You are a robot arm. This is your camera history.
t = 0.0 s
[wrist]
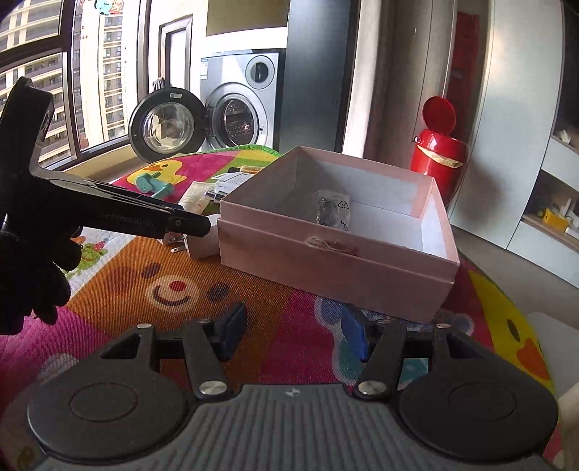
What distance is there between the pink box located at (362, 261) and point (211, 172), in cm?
34.6 centimetres
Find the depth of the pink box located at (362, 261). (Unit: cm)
20.0 centimetres
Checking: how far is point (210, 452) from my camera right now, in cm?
3.5 centimetres
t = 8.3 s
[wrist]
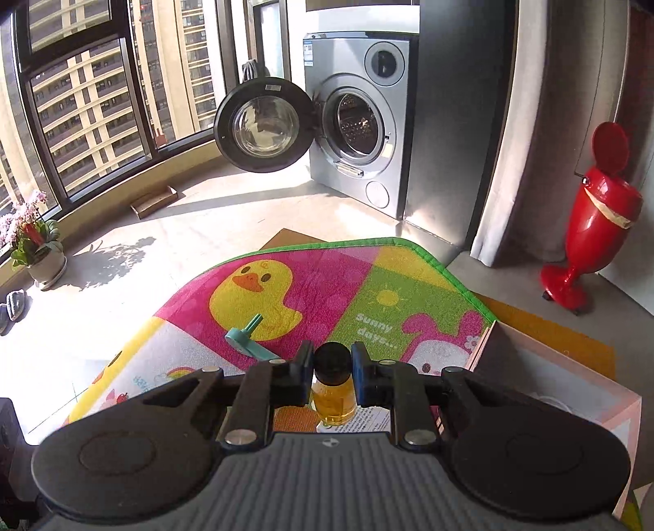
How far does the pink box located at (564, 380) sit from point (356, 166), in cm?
131.9 centimetres
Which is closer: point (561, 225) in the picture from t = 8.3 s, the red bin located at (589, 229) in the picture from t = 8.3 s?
the red bin located at (589, 229) in the picture from t = 8.3 s
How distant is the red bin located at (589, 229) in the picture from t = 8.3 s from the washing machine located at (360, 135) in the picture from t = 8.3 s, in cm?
108.6 centimetres
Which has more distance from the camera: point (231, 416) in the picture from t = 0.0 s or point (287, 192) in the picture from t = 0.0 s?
point (287, 192) in the picture from t = 0.0 s
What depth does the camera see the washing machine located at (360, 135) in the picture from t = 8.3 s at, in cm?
136.1 centimetres
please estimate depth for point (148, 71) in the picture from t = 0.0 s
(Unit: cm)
167.2 centimetres
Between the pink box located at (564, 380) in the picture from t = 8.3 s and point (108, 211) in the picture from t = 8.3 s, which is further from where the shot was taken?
point (108, 211) in the picture from t = 8.3 s
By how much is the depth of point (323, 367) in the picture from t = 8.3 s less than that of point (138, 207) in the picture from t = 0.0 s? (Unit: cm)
2.6 centimetres
